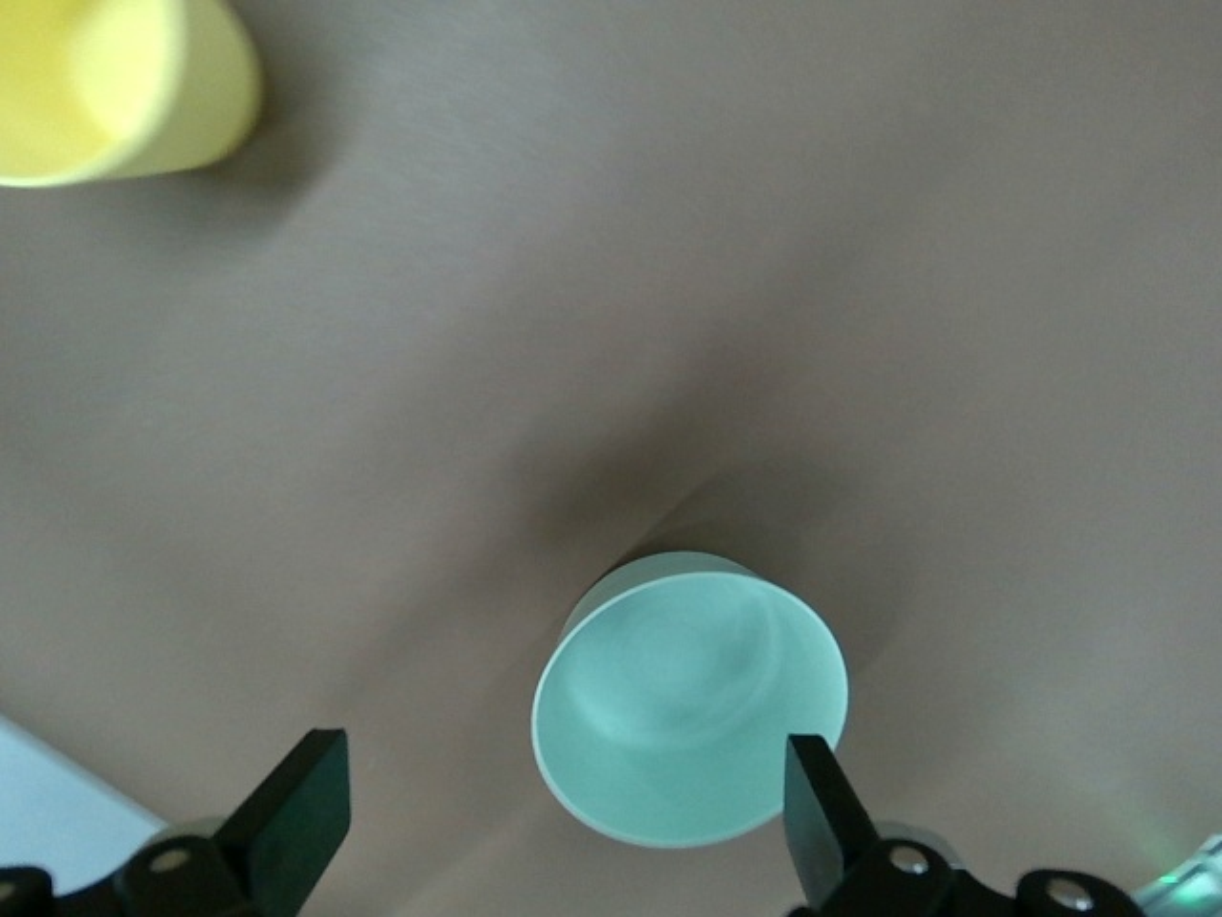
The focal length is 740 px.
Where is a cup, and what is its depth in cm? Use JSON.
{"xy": [684, 669], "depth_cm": 32.2}
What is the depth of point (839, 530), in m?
0.307
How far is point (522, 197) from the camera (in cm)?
25.2
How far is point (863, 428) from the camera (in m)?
0.294
